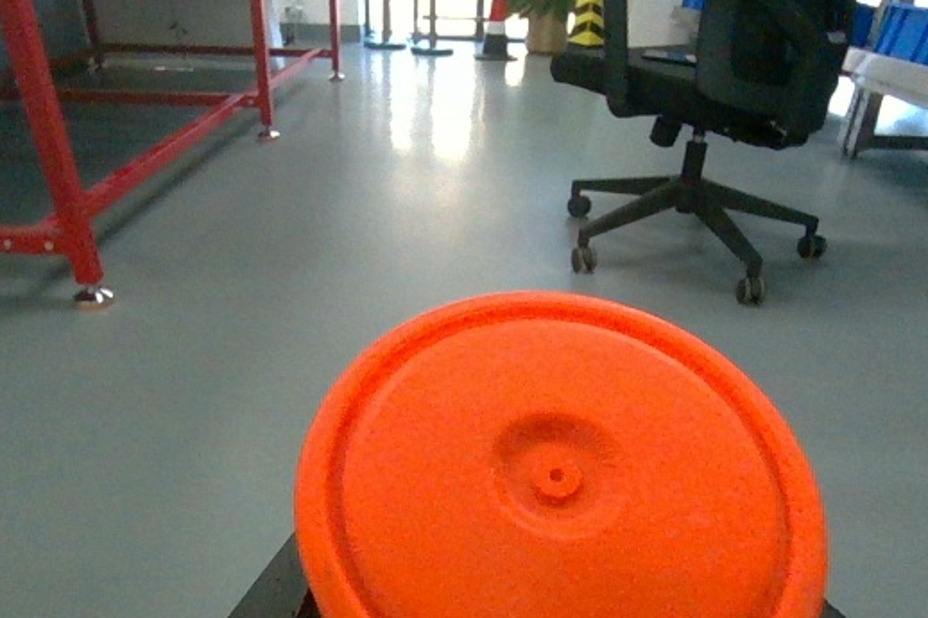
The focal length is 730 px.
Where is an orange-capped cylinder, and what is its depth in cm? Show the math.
Pixel: (561, 515)
Endpoints: (296, 536), (824, 536)
Span in pixels = 824 - 296 = 528 px
Real span ≈ 4.7 cm
Depth = focal length × real span / span in pixels = 730 × 4.7 / 528 = 6.5 cm
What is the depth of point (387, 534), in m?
0.063
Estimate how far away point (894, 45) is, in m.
2.208
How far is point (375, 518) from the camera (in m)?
0.064
